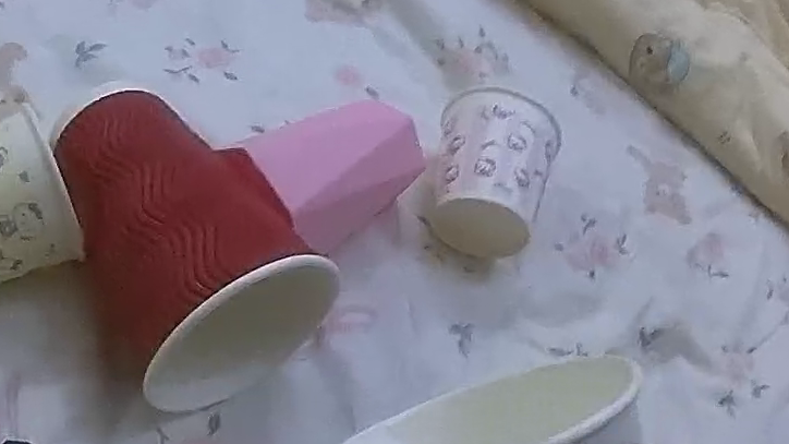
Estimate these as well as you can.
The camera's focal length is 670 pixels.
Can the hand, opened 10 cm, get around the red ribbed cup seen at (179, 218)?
yes
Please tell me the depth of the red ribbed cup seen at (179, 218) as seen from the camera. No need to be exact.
approximately 23 cm
